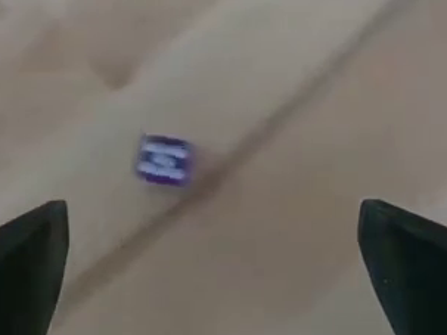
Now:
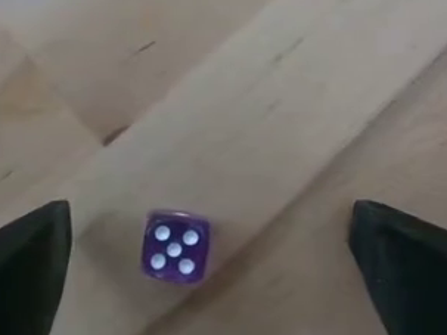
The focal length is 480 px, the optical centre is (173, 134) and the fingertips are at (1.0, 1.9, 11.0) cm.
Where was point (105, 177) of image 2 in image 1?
[114, 114]
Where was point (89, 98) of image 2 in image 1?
[102, 52]
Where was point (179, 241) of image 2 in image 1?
[170, 155]
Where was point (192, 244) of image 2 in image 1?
[181, 157]
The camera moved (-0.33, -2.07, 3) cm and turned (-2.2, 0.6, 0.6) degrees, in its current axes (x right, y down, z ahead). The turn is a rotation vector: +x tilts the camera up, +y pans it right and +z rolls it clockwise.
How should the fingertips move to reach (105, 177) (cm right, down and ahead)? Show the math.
Same point in image 1: (114, 114)
Lens distortion: small
Corrected for the turn = (114, 114) rotated by (2.2, -0.6, -0.6) degrees = (108, 96)
Shift in y = 96 − 177 = -81 px
Pixels from centre = 96 − 134 = -38 px
Depth = (focal length × move down − pixels from centre × move ahead) / shift = (480 × (-2.07) − (-38) × 3) / (-81) = (-993.6 − (-114)) / (-81) = -879.6 / (-81) = 10.9 cm
Right of the camera = (x − centre x) × depth / focal length = (105 − 173) × 10.9 / 480 = -1.5 cm
Down from the camera = (y − centre y) × depth / focal length = (177 − 134) × 10.9 / 480 = 1.0 cm
Offset = (right, down, depth) − fingertips = (-1.5, 1.0, 10.9) − (1.0, 1.9, 11.0) = (-2.5, -0.9, -0.1) cm
Is that point where the fingertips would close? maybe
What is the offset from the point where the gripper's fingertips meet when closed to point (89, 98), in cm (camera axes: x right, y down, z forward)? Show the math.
Same point in image 1: (102, 52)
Lens distortion: small
Corrected for the turn = (102, 52) rotated by (2.2, -0.6, -0.6) degrees = (95, 34)
Shift in y = 34 − 98 = -64 px
Pixels from centre = 34 − 134 = -100 px
Depth = (focal length × move down − pixels from centre × move ahead) / shift = (480 × (-2.07) − (-100) × 3) / (-64) = (-993.6 − (-300)) / (-64) = -693.6 / (-64) = 10.8 cm
Right of the camera = (x − centre x) × depth / focal length = (89 − 173) × 10.8 / 480 = -1.9 cm
Down from the camera = (y − centre y) × depth / focal length = (98 − 134) × 10.8 / 480 = -0.8 cm
Offset = (right, down, depth) − fingertips = (-1.9, -0.8, 10.8) − (1.0, 1.9, 11.0) = (-2.9, -2.7, -0.2) cm
Is that point where the fingertips would close? no
